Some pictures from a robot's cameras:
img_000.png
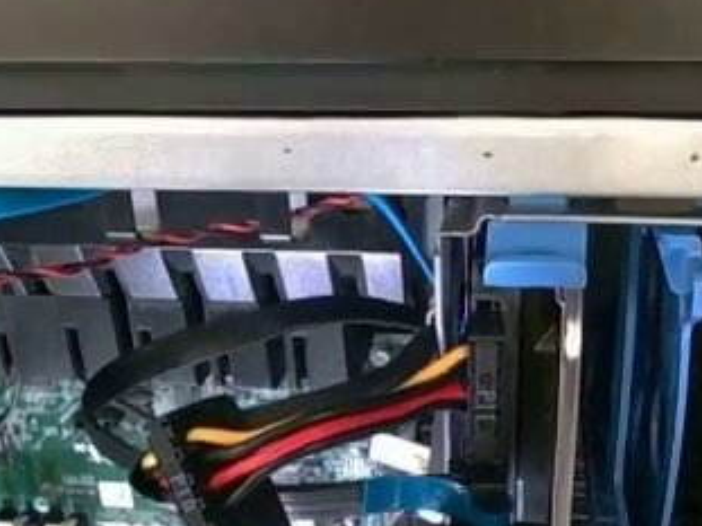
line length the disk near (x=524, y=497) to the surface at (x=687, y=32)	9 centimetres
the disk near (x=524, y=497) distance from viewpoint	16 centimetres
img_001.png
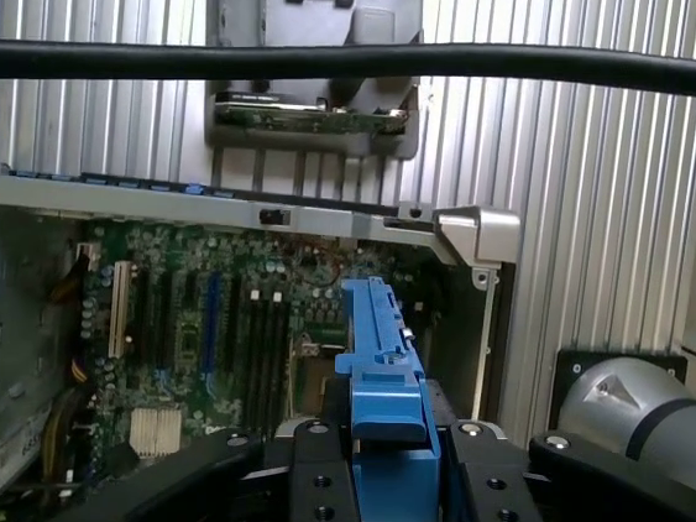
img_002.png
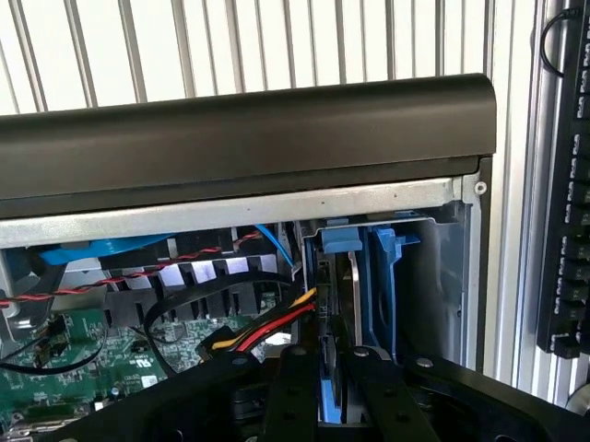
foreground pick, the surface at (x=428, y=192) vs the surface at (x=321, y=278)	The surface at (x=428, y=192)
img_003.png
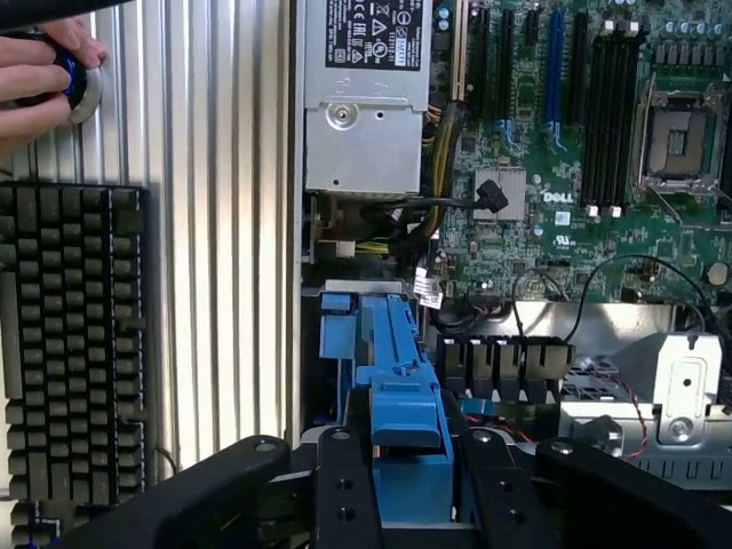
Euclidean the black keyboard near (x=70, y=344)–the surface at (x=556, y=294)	44 centimetres
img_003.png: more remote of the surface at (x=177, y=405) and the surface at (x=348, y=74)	The surface at (x=177, y=405)
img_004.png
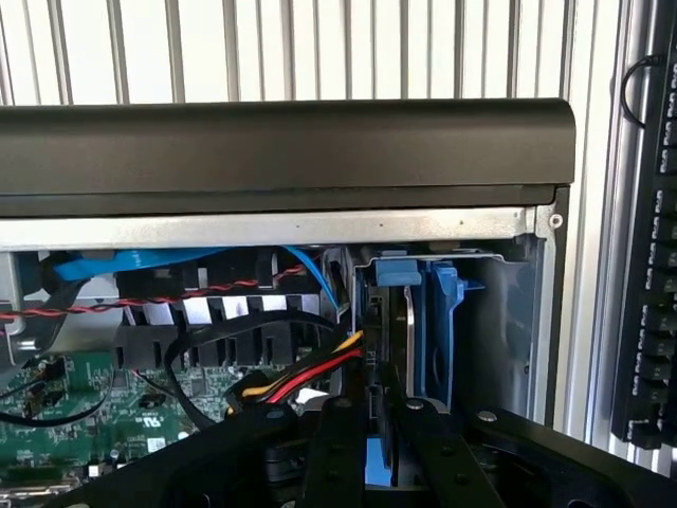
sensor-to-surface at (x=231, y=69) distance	30 centimetres
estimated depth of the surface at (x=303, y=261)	20 centimetres
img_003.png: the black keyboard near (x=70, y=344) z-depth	39 centimetres
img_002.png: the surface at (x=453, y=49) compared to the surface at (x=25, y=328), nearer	The surface at (x=25, y=328)
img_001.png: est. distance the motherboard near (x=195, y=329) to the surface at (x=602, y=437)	42 centimetres
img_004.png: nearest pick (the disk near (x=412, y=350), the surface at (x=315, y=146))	The surface at (x=315, y=146)
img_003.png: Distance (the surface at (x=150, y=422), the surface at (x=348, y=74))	37 centimetres
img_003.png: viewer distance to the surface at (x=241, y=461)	10 centimetres
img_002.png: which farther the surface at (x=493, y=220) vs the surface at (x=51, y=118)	The surface at (x=493, y=220)
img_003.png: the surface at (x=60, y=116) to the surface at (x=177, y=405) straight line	27 centimetres
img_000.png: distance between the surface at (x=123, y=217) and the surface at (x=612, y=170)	12 centimetres
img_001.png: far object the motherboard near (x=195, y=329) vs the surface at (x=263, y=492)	The motherboard near (x=195, y=329)
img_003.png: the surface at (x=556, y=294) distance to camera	41 centimetres
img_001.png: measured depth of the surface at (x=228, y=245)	46 centimetres
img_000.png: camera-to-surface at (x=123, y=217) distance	20 centimetres
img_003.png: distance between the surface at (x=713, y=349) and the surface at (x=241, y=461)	37 centimetres
